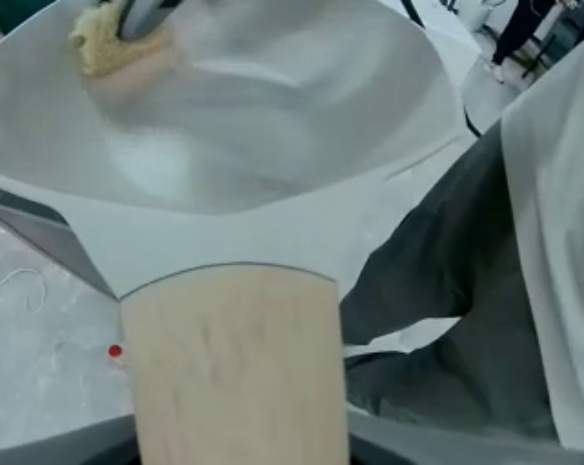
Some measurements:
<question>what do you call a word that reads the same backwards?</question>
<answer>a palindrome</answer>
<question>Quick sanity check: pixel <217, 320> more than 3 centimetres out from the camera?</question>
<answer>yes</answer>
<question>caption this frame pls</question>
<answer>A close wrist-camera view of a shiny metal pan-like surface with a pale wooden handle, with a yellowish spongy item near the top and someone in dark trousers standing to the right.</answer>
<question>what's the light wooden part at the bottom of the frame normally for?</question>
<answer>It looks like a handle, which is normally used for holding and lifting the thing it's attached to.</answer>
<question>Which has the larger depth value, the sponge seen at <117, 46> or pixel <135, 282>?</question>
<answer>the sponge seen at <117, 46></answer>
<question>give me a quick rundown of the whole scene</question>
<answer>A wide, shiny metal surface with a pale wooden handle fills most of the view, and a dark gripper-like part touches a tan, spongy-looking item at the top left. A person in dark trousers and a light top stands on the right, with another person's legs in the far background. The floor is pale grey, with a small red spot on it at the lower left.</answer>
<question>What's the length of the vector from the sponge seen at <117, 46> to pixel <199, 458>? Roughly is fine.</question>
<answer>26 centimetres</answer>
